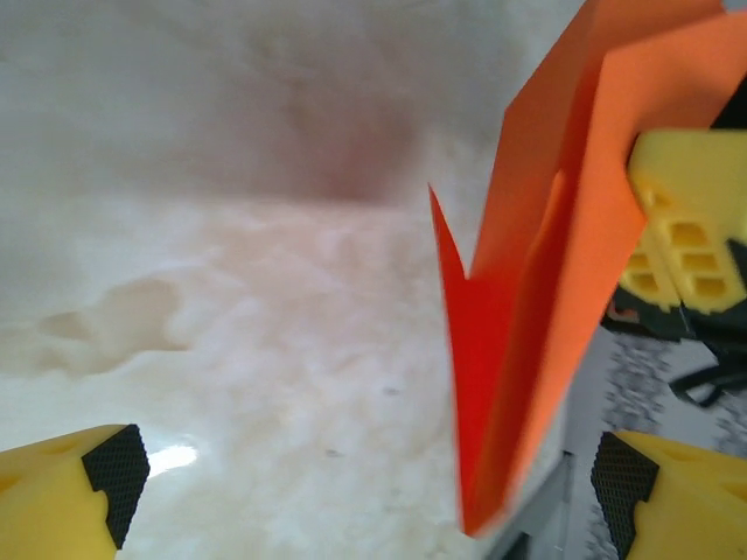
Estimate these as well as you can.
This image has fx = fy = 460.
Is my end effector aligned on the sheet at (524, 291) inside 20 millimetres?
Nope.

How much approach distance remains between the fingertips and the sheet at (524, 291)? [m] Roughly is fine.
About 0.04 metres.

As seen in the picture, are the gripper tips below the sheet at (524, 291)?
Yep.

